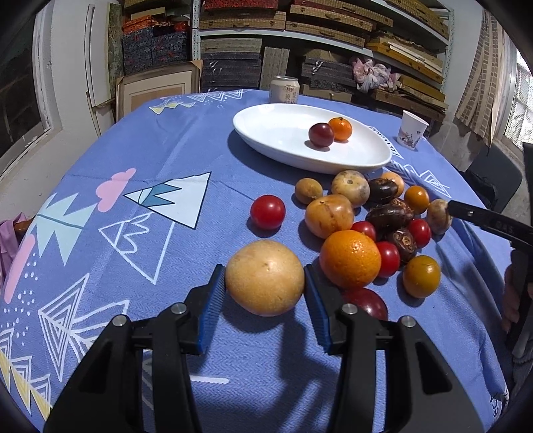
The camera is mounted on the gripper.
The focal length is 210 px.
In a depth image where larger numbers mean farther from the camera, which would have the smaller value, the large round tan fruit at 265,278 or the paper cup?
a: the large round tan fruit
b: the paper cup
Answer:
a
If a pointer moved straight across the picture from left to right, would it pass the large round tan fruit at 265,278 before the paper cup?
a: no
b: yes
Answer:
b
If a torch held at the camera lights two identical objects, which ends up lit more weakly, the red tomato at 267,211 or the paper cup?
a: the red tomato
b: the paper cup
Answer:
b
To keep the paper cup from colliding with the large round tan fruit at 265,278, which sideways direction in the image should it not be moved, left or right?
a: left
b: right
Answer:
a
